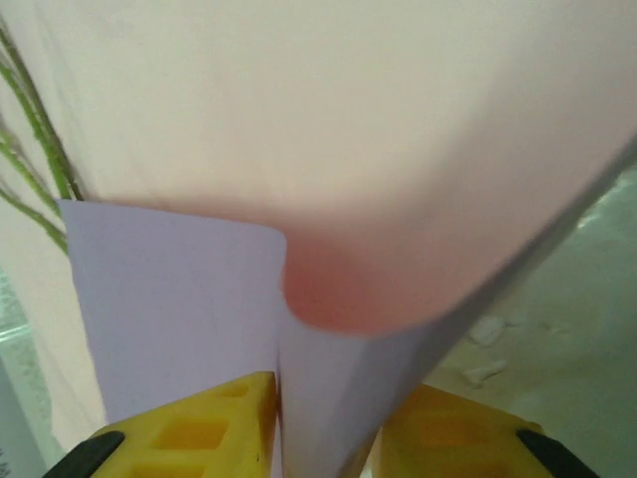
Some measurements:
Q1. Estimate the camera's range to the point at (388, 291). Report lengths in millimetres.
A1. 91

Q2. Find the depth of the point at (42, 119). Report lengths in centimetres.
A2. 23.4

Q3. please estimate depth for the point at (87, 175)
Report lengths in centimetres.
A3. 21.0

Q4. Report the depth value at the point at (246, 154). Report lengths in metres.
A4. 0.120

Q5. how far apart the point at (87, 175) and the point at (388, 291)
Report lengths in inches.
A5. 7.5

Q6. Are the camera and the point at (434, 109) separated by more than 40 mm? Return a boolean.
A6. True

